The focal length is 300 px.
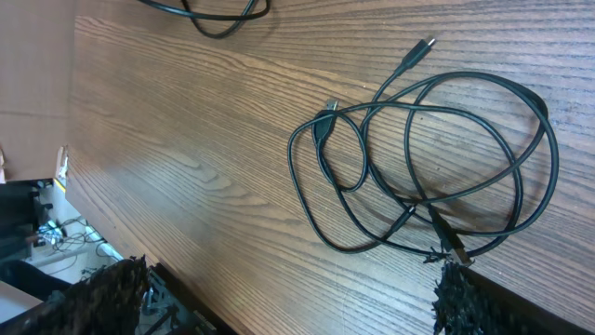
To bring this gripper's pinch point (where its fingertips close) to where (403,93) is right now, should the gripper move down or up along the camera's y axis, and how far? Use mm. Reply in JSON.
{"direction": "up", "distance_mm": 99}

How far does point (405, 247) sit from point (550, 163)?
0.401ft

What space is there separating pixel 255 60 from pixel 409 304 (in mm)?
313

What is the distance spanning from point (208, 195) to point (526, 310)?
0.408m

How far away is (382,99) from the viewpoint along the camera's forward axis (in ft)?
0.923

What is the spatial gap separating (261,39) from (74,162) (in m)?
0.593

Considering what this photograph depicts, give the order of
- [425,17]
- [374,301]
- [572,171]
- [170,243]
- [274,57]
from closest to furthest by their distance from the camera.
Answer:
[572,171]
[425,17]
[374,301]
[274,57]
[170,243]

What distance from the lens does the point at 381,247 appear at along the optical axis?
0.294 meters

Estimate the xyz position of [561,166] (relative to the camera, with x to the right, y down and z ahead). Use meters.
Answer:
(0.190, 0.000, 0.213)

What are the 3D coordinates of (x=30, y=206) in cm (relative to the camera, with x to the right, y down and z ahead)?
(-302.1, 45.9, 340.5)

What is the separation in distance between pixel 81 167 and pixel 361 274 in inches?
26.11

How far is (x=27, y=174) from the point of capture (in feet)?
2.180

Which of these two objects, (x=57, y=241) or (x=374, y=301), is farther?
(x=57, y=241)

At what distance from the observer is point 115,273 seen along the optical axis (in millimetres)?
79

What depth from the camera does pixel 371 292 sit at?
11.96 inches

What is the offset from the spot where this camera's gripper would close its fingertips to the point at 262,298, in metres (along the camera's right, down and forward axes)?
(-0.042, 0.137, 0.296)

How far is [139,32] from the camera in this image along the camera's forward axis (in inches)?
19.55

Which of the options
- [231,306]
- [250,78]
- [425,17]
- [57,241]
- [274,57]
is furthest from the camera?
[57,241]

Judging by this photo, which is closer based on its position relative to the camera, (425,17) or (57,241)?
(425,17)

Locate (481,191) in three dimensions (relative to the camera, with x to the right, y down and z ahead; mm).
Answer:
(151, 21, 243)

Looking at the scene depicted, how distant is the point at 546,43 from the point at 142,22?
530 millimetres

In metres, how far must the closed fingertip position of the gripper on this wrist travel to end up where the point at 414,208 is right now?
0.176

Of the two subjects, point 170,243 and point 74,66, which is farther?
point 74,66

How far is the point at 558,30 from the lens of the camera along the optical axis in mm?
208

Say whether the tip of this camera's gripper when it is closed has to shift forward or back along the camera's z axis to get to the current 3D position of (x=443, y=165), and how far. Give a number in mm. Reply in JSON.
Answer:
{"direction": "forward", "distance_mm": 162}

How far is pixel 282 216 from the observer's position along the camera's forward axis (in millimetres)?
360

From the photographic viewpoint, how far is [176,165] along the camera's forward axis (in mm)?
470
